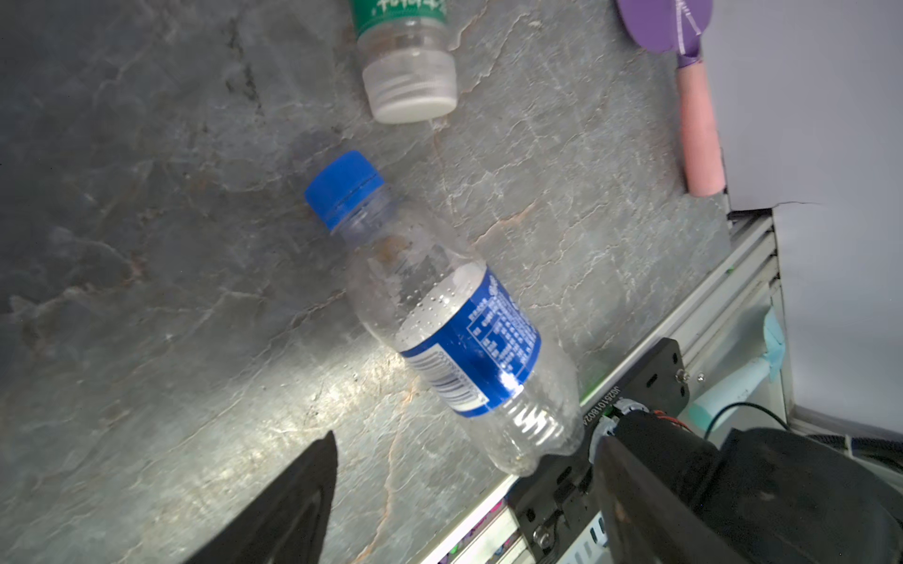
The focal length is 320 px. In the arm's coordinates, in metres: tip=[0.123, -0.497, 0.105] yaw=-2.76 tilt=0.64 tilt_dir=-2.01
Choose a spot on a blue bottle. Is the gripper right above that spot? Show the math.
Blue bottle: at (454, 336)
Going straight down, the gripper lands at: (380, 373)
Error right in the picture ≈ 0.012 m
Error up in the picture ≈ 0.028 m
Picture right, in the arm's axes = (cos(yaw), sin(yaw)) = (cos(-2.76), sin(-2.76)) = (-0.928, -0.372)
Picture up, in the arm's axes = (-sin(yaw), cos(yaw)) = (0.372, -0.928)
Move = error right · picture right + error up · picture up = 0.012 · (-0.928, -0.372) + 0.028 · (0.372, -0.928) = (-0.001, -0.030) m
Target = tip + move = (0.123, -0.497) + (-0.001, -0.030) = (0.122, -0.527) m
Distance to move = √((-0.001)² + (-0.030)²) = 0.030 m
Lined up (within 0.02 m)? 0.030 ≥ 0.02, so no
